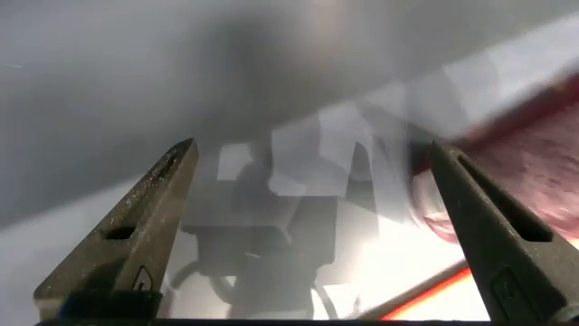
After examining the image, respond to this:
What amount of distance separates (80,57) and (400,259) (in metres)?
0.231

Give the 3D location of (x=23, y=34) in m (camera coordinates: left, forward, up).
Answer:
(0.169, 0.185, 0.084)

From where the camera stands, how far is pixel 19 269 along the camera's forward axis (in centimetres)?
15.4

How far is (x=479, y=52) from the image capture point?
204 millimetres

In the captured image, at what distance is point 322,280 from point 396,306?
0.145 feet

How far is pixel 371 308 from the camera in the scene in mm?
162

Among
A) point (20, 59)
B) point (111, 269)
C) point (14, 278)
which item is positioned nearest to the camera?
point (111, 269)

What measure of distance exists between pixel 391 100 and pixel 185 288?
0.549ft

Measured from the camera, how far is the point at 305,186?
6.94 inches

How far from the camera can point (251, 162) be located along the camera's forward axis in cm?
17.7

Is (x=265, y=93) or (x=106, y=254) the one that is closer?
(x=106, y=254)

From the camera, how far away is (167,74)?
187 millimetres

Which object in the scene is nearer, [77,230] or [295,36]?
[77,230]

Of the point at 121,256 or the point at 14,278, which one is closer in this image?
the point at 121,256

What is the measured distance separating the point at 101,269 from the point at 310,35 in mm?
183

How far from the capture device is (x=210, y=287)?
0.520ft

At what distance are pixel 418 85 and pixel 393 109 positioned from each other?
2.5cm

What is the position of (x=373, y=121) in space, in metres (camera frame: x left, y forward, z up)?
(-0.053, 0.189, 0.029)

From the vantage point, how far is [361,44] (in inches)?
7.90

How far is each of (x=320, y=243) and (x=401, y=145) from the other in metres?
0.080

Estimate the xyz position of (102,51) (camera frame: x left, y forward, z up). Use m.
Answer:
(0.120, 0.187, 0.074)

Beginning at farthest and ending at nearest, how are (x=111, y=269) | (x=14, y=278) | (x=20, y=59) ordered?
(x=20, y=59)
(x=14, y=278)
(x=111, y=269)

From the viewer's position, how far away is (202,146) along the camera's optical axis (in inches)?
6.97
